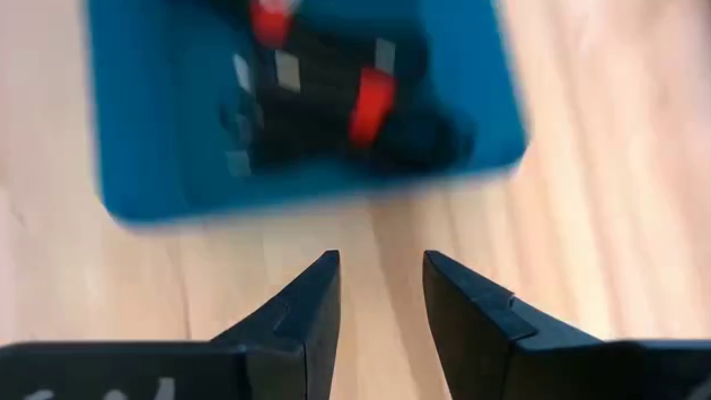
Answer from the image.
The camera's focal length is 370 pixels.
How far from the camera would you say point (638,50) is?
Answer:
24.7 centimetres
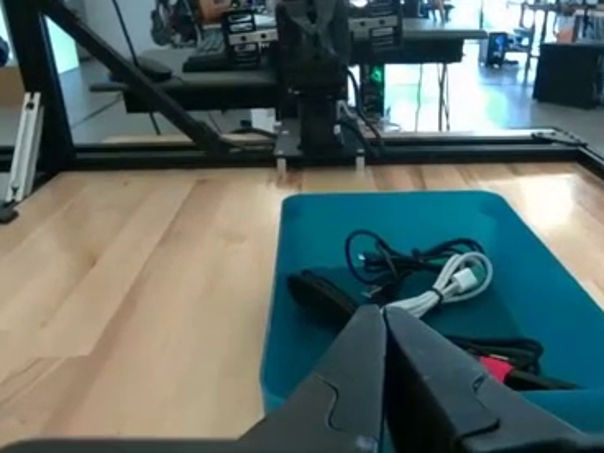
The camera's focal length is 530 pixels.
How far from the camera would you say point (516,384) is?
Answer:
27.6 centimetres
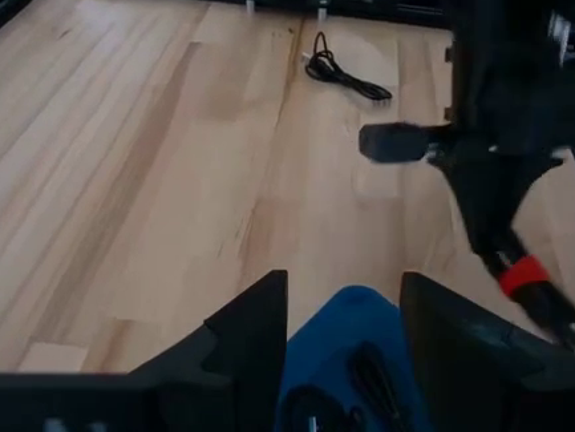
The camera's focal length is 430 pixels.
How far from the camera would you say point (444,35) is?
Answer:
62.4 centimetres
